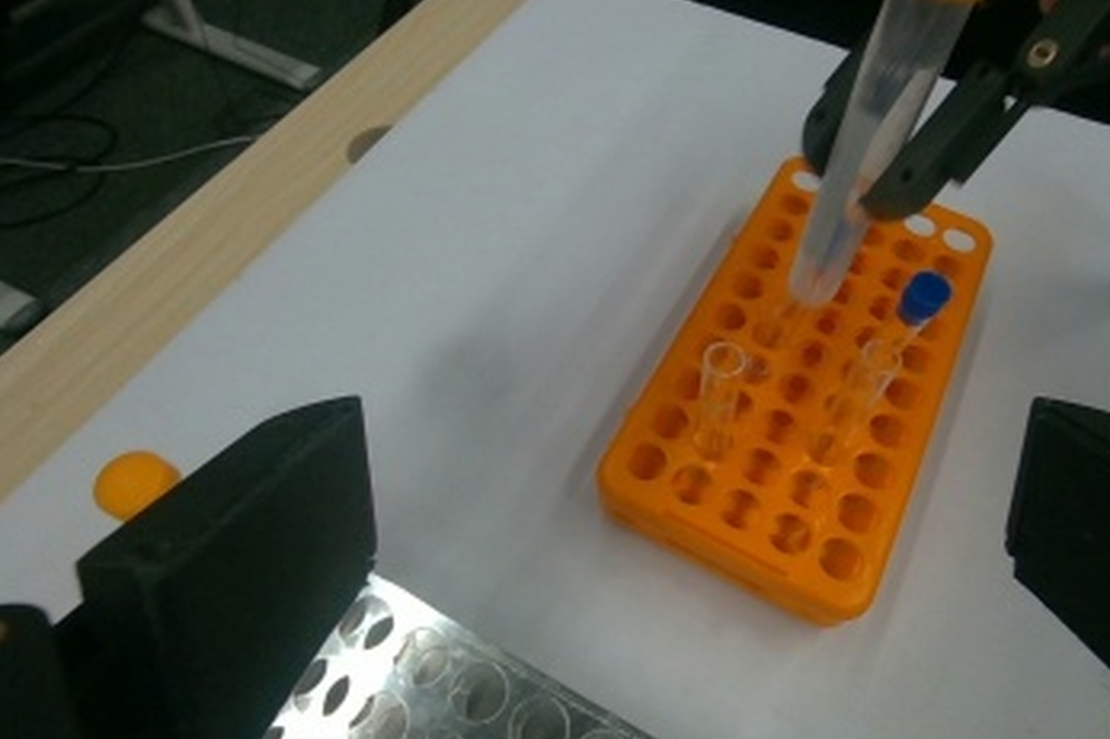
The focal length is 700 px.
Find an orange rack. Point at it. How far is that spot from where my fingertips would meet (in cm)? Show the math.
Where the fingertips would meet: pixel (685, 424), depth ~ 11.4 cm
Orange rack: pixel (785, 519), depth ~ 29.5 cm
Forward = object depth - fingertip depth = 29.5 - 11.4 = 18.1 cm
Right of the fingertips ~ 5.8 cm
Down from the fingertips ~ 5.3 cm
Total distance = sqrt(forward**2 + right**2 + down**2) = sqrt(18.1**2 + 5.8**2 + 5.3**2) = 19.7 cm
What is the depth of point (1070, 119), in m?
0.503
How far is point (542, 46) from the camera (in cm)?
53.3
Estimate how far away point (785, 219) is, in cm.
38.3
